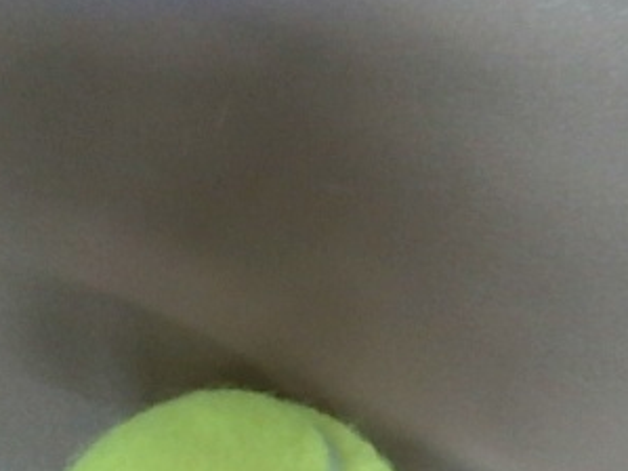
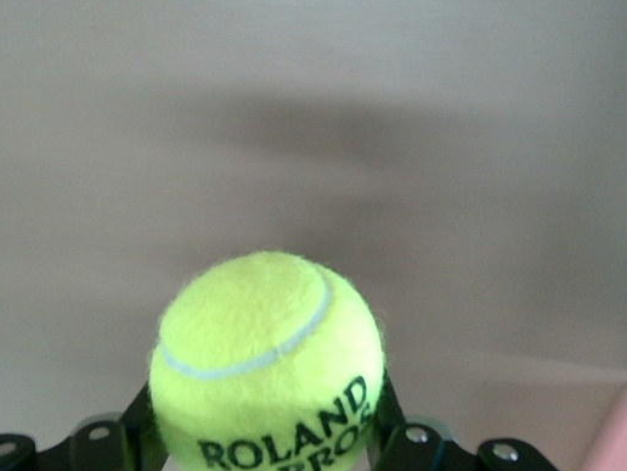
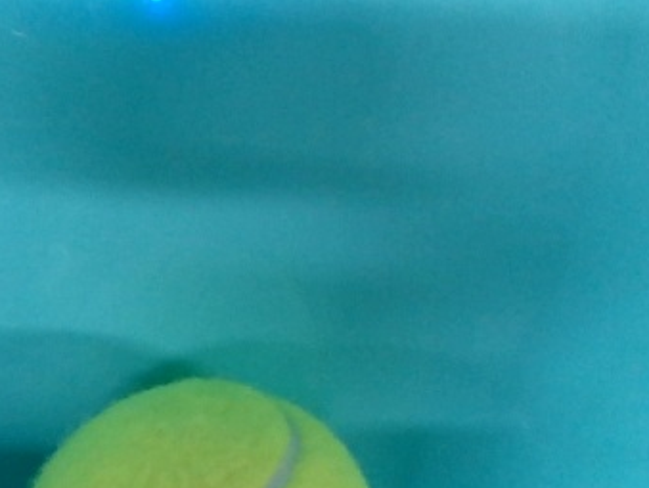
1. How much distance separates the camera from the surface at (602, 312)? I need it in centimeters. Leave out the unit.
17.6
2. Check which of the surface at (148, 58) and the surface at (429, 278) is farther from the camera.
surface at (429, 278)
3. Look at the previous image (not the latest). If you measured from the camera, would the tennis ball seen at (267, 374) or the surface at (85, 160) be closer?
tennis ball seen at (267, 374)
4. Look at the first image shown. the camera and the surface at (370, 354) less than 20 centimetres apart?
yes
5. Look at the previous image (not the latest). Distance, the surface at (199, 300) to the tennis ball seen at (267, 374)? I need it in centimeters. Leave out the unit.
3.2
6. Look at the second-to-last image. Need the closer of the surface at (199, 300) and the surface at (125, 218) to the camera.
surface at (199, 300)
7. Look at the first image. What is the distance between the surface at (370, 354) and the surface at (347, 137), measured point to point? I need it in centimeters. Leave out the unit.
4.0
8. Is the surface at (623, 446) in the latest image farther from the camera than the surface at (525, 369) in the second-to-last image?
no
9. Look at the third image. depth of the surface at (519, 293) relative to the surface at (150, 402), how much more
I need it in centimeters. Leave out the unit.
3.5
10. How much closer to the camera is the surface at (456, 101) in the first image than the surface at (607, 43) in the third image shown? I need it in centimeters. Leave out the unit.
2.1
